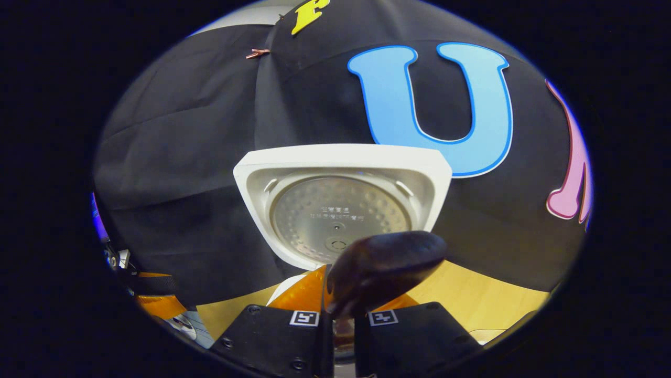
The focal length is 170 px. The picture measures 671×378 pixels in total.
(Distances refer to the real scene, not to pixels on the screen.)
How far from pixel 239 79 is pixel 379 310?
0.722 m

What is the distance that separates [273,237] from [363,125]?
292 millimetres

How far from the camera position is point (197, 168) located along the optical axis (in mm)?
453

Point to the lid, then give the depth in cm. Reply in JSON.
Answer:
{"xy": [341, 202], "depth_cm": 17.7}

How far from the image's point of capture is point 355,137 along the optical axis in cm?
35.9

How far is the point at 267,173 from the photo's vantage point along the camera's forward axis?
0.532ft

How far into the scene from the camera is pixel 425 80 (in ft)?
0.582

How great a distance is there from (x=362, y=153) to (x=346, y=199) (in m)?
0.056

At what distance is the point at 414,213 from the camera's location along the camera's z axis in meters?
0.169

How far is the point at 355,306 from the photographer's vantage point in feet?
0.207

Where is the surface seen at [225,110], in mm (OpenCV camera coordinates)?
(-386, -326, 421)

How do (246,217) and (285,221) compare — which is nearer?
(285,221)

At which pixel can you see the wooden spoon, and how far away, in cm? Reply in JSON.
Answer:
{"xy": [386, 265], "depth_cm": 5.4}

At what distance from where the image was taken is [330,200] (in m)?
0.177

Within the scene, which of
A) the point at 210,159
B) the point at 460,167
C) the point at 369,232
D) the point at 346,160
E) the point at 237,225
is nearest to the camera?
the point at 346,160

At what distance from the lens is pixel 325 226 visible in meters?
0.201

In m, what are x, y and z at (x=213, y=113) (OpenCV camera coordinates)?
(-0.423, -0.313, 0.397)

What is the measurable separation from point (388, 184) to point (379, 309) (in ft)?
0.392

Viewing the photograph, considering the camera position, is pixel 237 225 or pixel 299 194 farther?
pixel 237 225
